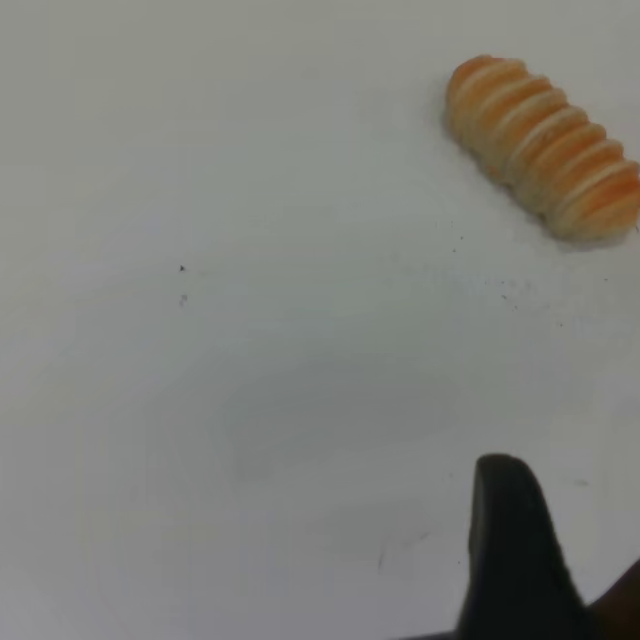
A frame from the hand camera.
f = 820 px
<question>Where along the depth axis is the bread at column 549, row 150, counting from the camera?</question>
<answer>47.3 cm</answer>
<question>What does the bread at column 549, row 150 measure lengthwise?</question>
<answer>14.6 cm</answer>
